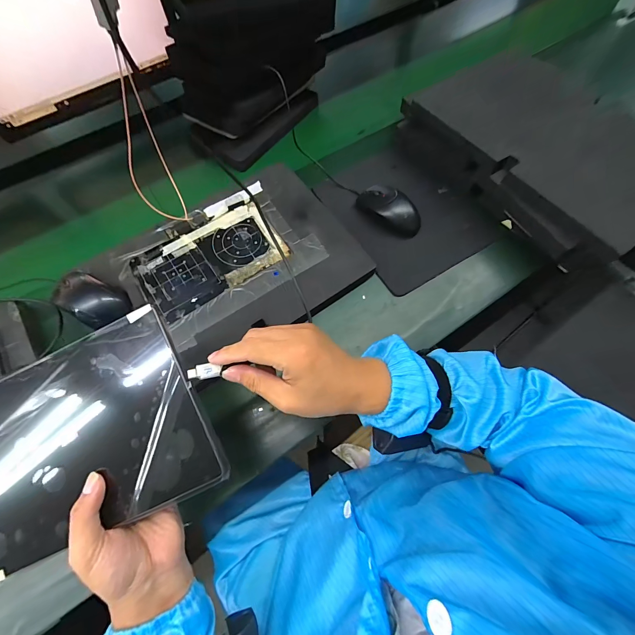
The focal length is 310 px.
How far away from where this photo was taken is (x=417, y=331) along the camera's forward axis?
1.456 ft

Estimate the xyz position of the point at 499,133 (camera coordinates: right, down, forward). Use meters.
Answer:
(0.269, -0.273, 0.453)

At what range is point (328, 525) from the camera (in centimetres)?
38.7

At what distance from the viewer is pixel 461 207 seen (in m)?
0.512

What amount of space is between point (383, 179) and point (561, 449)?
0.477 metres

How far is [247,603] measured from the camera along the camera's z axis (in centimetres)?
42.3

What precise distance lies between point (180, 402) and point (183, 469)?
58 millimetres

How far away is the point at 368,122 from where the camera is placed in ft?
2.013

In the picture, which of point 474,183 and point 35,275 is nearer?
point 474,183

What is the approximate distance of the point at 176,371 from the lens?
0.275 metres

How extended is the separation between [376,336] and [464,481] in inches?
8.03

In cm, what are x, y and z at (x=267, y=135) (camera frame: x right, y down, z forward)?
(-9.4, -34.4, 58.0)

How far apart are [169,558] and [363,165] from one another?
0.625m

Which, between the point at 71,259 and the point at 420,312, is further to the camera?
the point at 71,259

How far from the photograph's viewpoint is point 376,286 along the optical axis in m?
0.472

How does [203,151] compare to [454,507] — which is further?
[203,151]

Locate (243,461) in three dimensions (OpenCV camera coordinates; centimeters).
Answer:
(-9.2, 17.8, 37.7)

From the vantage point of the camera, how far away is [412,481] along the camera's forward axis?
43.7 cm

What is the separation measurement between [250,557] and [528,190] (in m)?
0.666

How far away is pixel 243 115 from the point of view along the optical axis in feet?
1.778

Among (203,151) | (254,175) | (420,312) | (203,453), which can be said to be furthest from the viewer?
(203,151)

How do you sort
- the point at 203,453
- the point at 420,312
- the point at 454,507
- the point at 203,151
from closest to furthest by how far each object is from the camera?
the point at 203,453
the point at 454,507
the point at 420,312
the point at 203,151

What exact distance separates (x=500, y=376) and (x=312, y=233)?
12.46 inches
